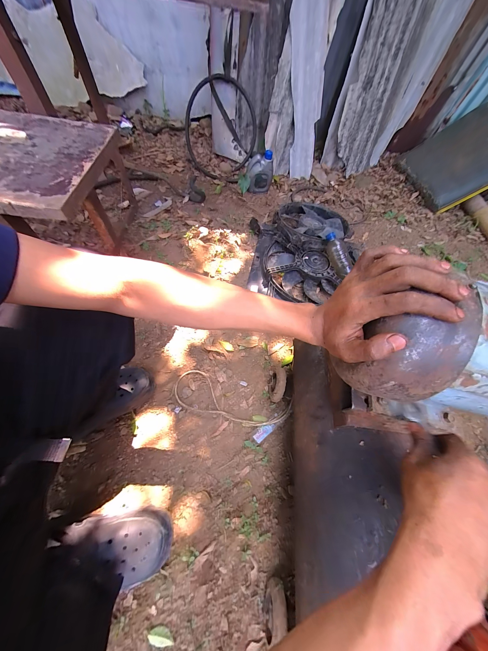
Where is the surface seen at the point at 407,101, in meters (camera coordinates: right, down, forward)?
(0.854, -1.169, 1.141)

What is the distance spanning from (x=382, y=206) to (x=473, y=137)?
0.521m

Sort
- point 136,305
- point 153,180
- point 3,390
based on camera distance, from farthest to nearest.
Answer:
point 153,180 → point 3,390 → point 136,305

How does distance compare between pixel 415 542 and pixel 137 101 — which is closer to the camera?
pixel 415 542

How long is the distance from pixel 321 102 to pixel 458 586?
1.707 meters

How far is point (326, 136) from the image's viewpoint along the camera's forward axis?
1240 millimetres

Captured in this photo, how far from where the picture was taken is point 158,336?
0.713 meters

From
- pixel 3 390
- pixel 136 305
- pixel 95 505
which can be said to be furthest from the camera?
pixel 95 505

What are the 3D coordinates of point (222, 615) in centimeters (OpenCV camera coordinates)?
(-4.3, 57.3, 43.2)

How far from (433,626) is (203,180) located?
147.8 cm

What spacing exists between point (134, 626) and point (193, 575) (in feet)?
0.396

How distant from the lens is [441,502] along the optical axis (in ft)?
0.610

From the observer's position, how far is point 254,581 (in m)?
0.457

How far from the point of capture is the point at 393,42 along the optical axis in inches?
35.76

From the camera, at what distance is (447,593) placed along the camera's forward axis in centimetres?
15.5

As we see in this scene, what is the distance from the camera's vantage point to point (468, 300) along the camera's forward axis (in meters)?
0.193

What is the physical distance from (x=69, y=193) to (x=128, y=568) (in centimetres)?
68.1

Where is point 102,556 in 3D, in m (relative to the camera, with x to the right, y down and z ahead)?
(-0.259, 0.424, 0.400)

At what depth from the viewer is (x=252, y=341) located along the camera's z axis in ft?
2.402

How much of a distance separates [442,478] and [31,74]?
91.4 cm

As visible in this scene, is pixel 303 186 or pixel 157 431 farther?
pixel 303 186

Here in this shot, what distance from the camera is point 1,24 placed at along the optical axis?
0.376 m
